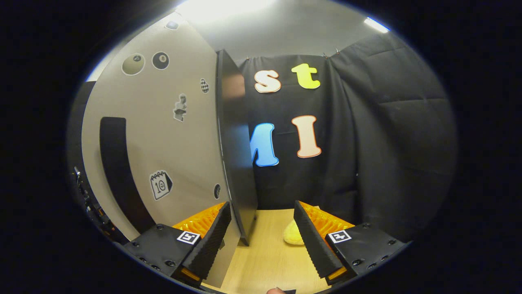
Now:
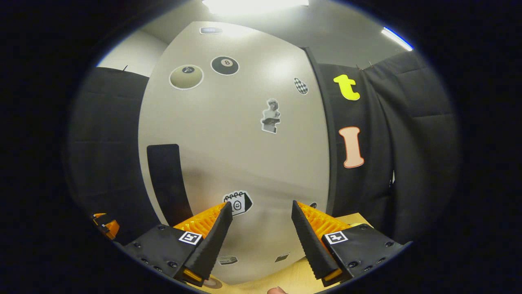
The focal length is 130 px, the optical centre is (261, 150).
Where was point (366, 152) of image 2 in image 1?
[326, 142]
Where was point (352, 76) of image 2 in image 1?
[314, 65]
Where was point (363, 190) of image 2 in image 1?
[325, 181]
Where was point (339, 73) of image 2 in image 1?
[299, 62]
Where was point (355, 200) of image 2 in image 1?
[316, 192]
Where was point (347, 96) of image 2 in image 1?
[305, 84]
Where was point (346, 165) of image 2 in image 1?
[299, 154]
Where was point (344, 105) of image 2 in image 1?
[301, 94]
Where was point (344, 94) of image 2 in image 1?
[301, 83]
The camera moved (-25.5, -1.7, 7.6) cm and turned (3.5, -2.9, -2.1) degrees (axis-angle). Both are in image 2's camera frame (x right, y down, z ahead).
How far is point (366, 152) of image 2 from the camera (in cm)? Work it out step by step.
In image 1: (326, 142)
Lens distortion: too large to triangulate
Estimated depth ≈ 67.8 cm
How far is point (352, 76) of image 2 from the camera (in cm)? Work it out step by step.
In image 1: (314, 65)
Lens distortion: too large to triangulate
Estimated depth ≈ 72.5 cm
